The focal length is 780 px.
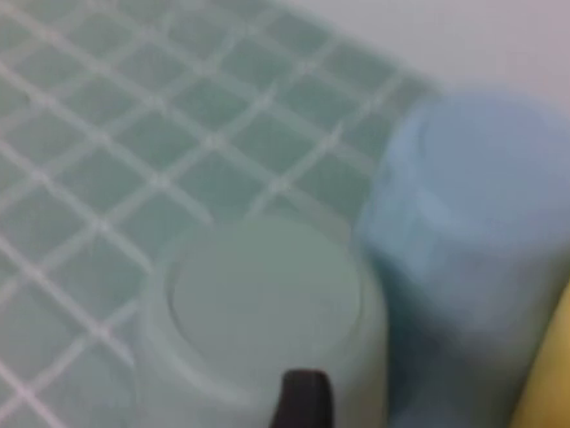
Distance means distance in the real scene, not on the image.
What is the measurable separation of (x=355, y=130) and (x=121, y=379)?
18.6cm

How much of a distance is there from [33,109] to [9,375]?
159mm

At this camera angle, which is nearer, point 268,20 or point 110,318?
point 110,318

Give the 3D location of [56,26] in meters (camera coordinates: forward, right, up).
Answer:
(0.458, -0.135, 0.111)

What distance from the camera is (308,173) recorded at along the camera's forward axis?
39.5 cm

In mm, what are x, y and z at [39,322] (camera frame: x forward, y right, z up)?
(324, -103, -45)

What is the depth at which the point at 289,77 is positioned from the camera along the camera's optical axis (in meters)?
0.442

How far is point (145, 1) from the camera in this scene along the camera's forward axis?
0.479m

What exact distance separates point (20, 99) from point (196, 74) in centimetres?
9.6

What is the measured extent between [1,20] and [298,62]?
17.8cm

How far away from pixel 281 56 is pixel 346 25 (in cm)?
4.5

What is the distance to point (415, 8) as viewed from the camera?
42.9 cm

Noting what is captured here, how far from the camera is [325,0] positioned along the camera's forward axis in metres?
0.465

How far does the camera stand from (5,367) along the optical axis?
310 millimetres

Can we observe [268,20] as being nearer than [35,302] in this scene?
No

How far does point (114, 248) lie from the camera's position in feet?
1.151

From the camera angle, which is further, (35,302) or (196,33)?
(196,33)

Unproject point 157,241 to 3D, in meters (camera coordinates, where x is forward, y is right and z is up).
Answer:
(0.357, -0.059, -0.013)

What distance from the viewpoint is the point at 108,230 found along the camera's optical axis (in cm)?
35.8

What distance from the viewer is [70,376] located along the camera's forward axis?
1.012 ft

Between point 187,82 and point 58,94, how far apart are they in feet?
0.228
